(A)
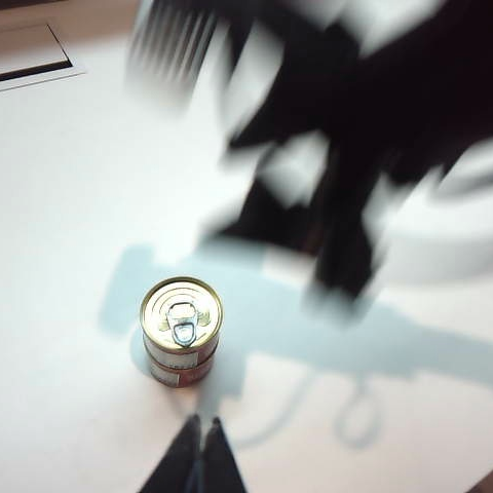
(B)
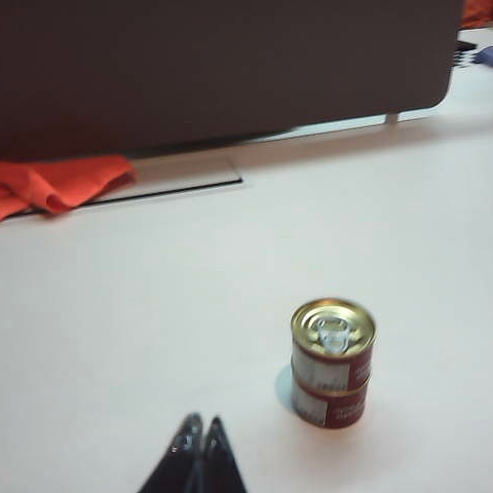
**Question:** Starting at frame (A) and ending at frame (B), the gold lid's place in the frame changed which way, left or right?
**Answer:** right

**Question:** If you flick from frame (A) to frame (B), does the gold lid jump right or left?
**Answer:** right

